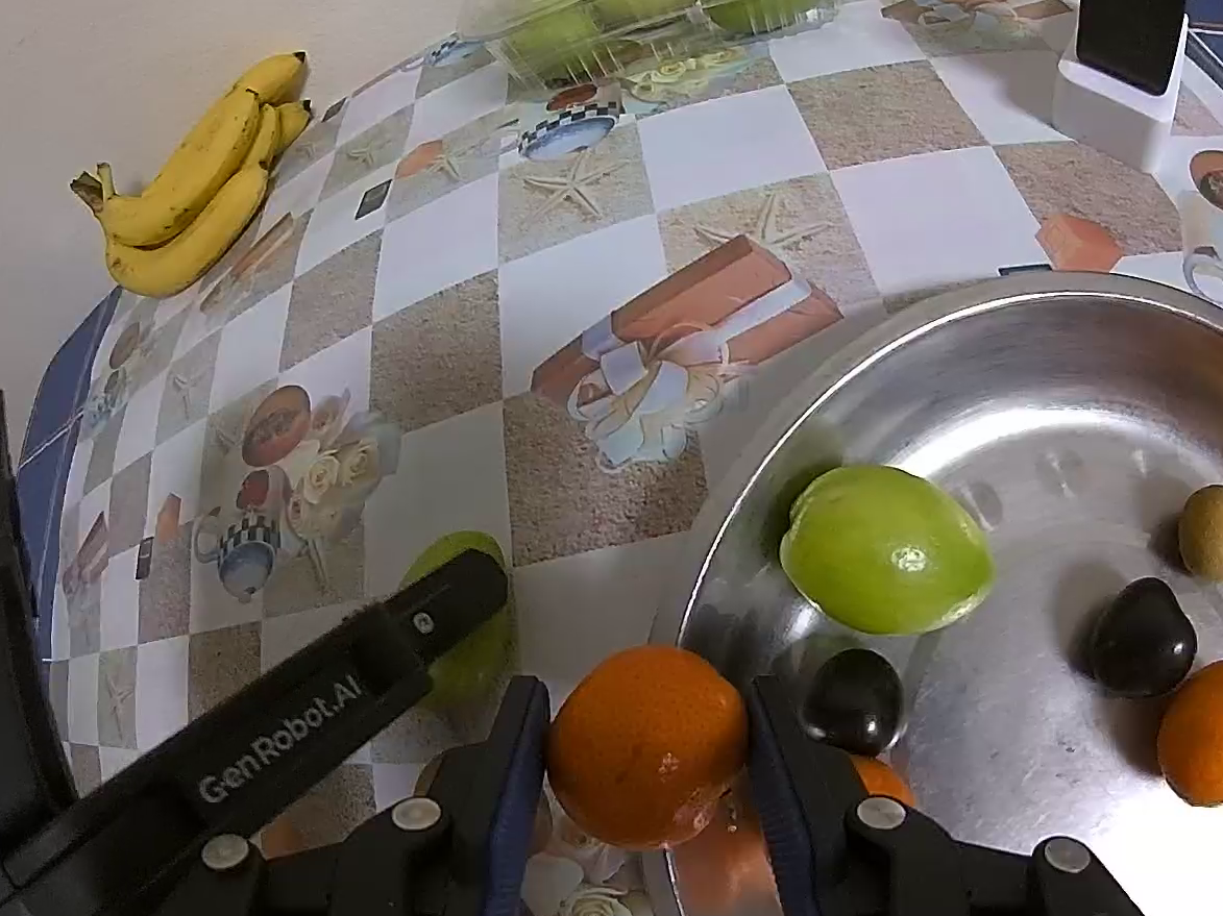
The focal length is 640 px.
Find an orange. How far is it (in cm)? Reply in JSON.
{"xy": [644, 748], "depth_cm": 10.4}
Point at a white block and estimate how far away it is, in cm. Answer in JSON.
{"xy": [1102, 113], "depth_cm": 15.1}
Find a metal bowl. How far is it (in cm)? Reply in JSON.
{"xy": [1068, 404], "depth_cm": 15.0}
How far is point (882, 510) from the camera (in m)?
0.14
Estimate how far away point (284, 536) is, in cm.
25.1
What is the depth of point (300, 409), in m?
0.27
